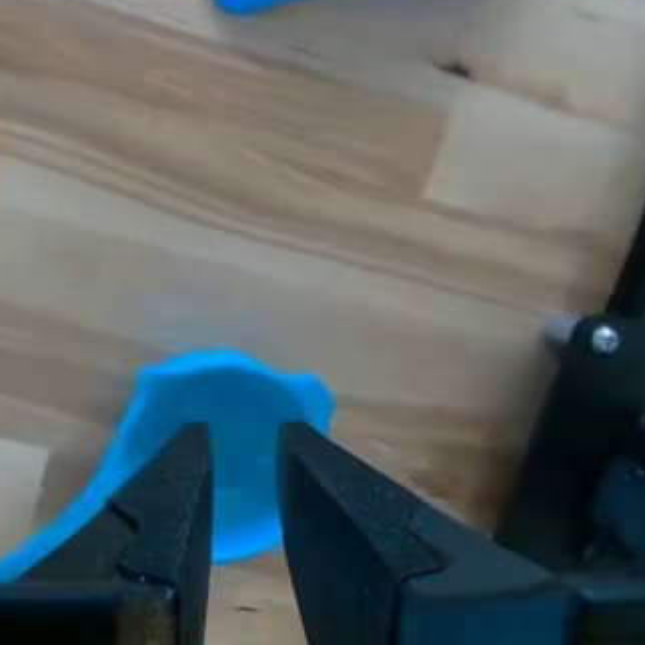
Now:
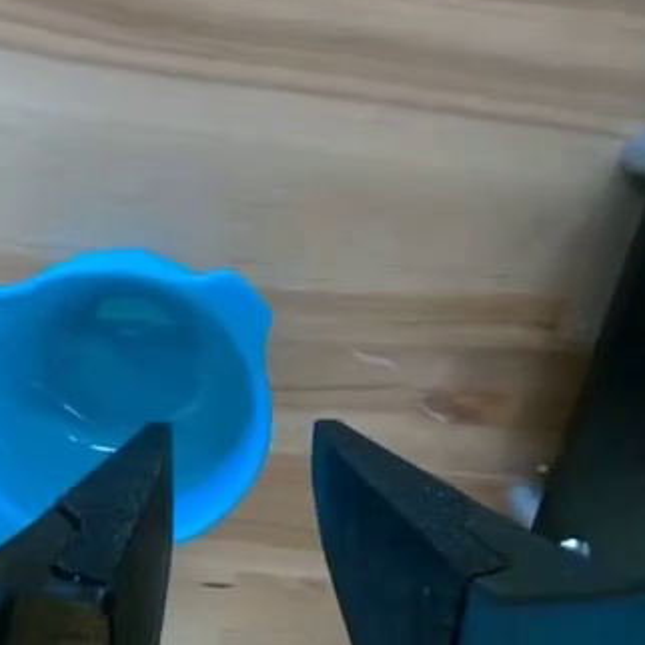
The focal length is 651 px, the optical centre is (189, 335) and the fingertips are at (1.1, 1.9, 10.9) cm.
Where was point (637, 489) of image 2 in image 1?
[551, 553]
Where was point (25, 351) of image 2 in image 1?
[169, 416]
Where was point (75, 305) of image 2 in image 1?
[206, 385]
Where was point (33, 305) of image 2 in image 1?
[178, 382]
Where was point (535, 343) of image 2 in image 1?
[487, 446]
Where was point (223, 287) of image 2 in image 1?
[309, 385]
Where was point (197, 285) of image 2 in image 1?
[292, 381]
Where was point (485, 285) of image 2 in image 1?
[457, 404]
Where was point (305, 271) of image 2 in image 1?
[342, 380]
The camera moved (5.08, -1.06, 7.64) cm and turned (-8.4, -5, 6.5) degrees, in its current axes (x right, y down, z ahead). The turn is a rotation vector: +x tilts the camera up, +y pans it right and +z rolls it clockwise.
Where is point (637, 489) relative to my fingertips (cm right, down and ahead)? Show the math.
Same point in image 1: (551, 553)
Lens distortion: small
Without the rotation = (551, 553) rotated by (8.4, 5, -6.5) degrees = (633, 414)
Shift in y = 414 − 489 = -75 px
Pixels from centre = 414 − 335 = 79 px
Depth = (focal length × move down − pixels from centre × move ahead) / shift = (651 × (-1.06) − 79 × 7.64) / (-75) = (-690.06 − 603.56) / (-75) = -1293.62 / (-75) = 17.2 cm
Right of the camera ≈ 12.0 cm
Down from the camera ≈ 4.1 cm
Offset = (right, down, depth) − fingertips = (12.0, 4.1, 17.2) − (1.1, 1.9, 10.9) = (10.9, 2.2, 6.3) cm
Would the fingertips close on that exact spot? no
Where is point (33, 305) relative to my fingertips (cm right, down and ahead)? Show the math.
Same point in image 1: (178, 382)
Lens distortion: small
Without the rotation = (178, 382) rotated by (8.4, 5, -6.5) degrees = (235, 284)
Shift in x = 235 − 33 = 202 px
Pixels from centre = 235 − 189 = 46 px
Depth = (focal length × move right − pixels from centre × move ahead) / shift = (651 × 5.08 − 46 × 7.64) / 202 = (3307.08 − 351.44) / 202 = 2955.64 / 202 = 14.6 cm
Right of the camera = (x − centre x) × depth / focal length = (33 − 189) × 14.6 / 651 = -3.5 cm
Down from the camera = (y − centre y) × depth / focal length = (305 − 335) × 14.6 / 651 = -0.7 cm
Offset = (right, down, depth) − fingertips = (-3.5, -0.7, 14.6) − (1.1, 1.9, 10.9) = (-4.6, -2.6, 3.7) cm
Would the fingertips close on that exact spot? no
